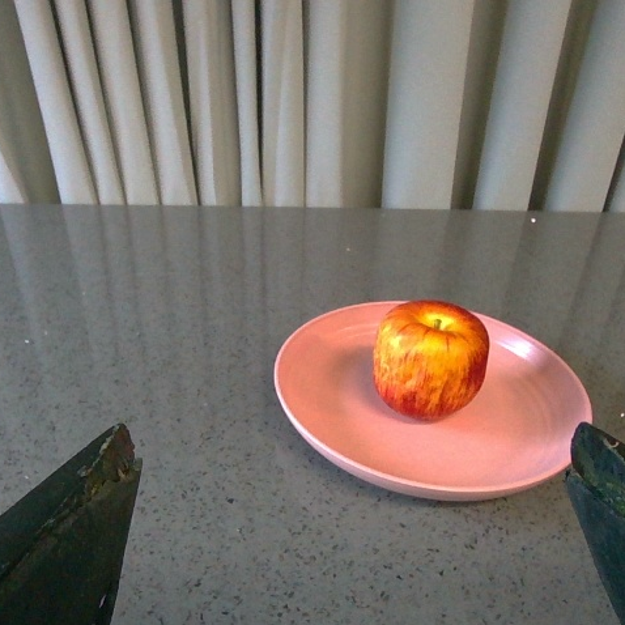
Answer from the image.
Work out how far the apple is from the camera's viewpoint. Report lengths in inches. A rough figure will do.
11
Determine whether the apple is narrower than 6 inches.
yes
